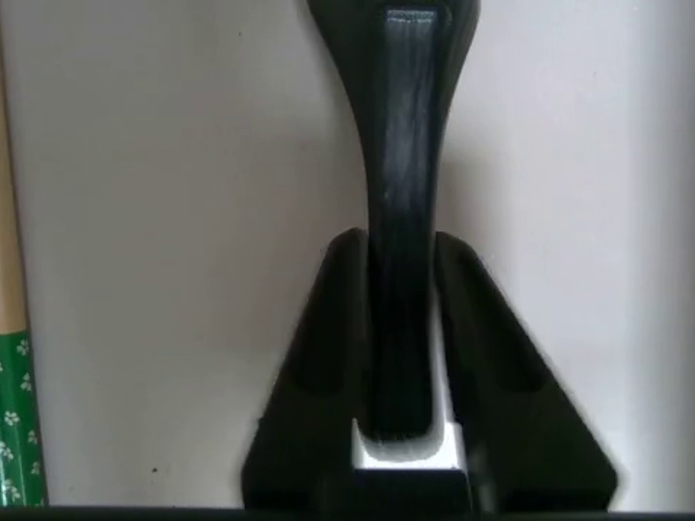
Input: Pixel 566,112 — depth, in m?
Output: 0.146 m
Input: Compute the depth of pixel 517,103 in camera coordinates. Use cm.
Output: 14.6 cm
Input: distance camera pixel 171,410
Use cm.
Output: 16.3 cm
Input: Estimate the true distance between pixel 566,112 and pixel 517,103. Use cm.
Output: 1.6 cm
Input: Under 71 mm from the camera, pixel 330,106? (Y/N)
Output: N
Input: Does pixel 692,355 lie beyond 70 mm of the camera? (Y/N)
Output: Y
